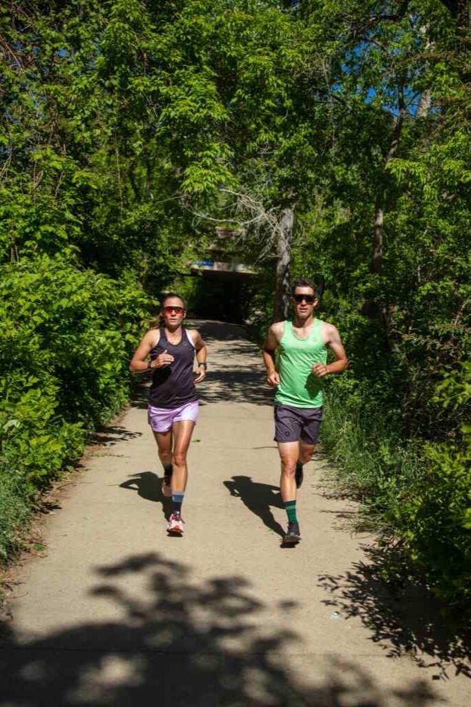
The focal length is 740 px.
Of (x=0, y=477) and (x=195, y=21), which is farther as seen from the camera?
(x=195, y=21)

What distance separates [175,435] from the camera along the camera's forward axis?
593 centimetres

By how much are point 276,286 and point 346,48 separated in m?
9.74

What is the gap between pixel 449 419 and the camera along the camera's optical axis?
21.4 feet

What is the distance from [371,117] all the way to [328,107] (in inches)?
29.1

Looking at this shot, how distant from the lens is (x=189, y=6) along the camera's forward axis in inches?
439

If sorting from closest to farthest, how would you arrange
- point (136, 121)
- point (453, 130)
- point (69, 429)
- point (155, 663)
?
1. point (155, 663)
2. point (69, 429)
3. point (453, 130)
4. point (136, 121)

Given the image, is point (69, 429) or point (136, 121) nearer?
point (69, 429)

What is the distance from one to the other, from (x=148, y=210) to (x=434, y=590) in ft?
37.0

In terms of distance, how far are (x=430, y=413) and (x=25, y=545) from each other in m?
3.89

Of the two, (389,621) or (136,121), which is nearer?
(389,621)

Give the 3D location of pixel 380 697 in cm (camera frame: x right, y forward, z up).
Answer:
(68, 343, -160)

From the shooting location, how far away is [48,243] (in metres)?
8.66

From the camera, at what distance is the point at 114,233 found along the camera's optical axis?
11.5 meters

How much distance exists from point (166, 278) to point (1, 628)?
42.5 ft

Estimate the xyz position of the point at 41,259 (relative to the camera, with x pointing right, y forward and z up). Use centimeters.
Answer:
(-210, 795, 102)

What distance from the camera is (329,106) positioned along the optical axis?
12023 millimetres

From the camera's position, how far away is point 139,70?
1148 cm

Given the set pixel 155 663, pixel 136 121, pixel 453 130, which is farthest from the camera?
pixel 136 121

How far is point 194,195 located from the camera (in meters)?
11.4

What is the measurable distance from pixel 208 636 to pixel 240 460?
4.68m

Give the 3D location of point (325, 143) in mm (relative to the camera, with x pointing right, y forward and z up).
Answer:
(1497, 12242, 3494)

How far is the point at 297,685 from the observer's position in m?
3.50
